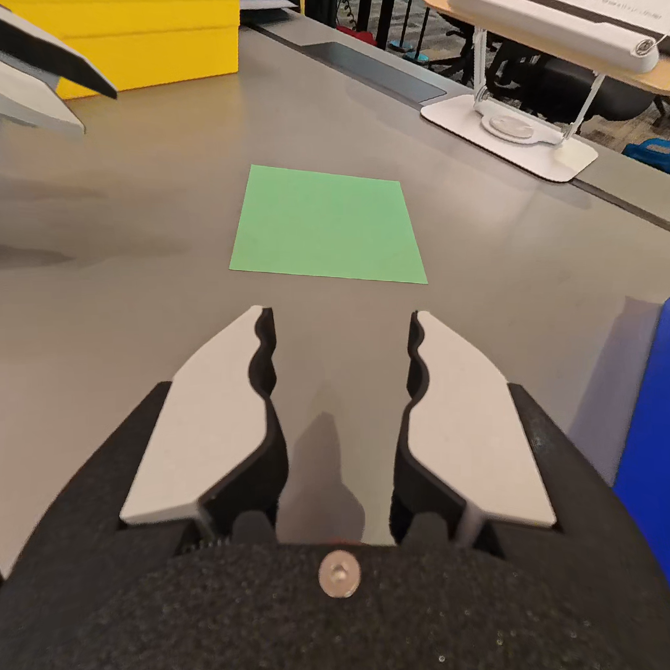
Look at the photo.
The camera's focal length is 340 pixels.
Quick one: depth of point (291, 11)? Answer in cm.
72.3
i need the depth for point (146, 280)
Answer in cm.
23.5
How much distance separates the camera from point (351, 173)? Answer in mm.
359
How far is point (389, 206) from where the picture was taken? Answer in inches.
13.0
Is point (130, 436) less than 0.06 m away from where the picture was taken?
no
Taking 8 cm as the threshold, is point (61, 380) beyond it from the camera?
yes
